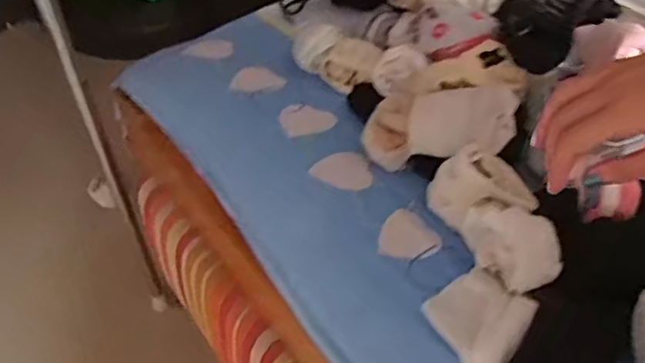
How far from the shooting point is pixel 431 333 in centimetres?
48.9

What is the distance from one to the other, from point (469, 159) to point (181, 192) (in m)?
0.367

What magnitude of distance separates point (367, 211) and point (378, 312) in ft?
0.342

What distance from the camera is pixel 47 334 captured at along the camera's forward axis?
1258 mm

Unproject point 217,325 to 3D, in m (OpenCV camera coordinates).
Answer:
(-0.127, 0.175, 0.733)

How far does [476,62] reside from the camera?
23.76 inches

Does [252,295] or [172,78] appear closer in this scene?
[252,295]

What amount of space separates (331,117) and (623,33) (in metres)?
0.318

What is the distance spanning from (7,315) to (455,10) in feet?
3.598

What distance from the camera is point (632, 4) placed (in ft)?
2.599

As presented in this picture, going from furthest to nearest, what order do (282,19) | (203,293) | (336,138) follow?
(282,19) → (203,293) → (336,138)

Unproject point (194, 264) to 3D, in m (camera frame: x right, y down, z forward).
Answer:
(-0.157, 0.102, 0.746)

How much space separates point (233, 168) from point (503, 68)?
290 mm

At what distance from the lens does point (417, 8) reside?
71.0cm

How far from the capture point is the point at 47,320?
1272mm

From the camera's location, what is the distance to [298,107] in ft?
2.256

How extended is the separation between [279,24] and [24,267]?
0.842 metres

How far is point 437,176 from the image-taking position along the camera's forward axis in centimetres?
56.4

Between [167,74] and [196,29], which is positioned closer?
[167,74]

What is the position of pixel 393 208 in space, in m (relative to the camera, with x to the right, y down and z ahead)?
(0.069, 0.026, 0.584)

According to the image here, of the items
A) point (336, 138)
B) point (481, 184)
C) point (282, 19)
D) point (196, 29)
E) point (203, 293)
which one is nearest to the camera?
point (481, 184)

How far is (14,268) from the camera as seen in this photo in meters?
1.291

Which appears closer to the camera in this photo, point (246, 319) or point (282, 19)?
point (246, 319)
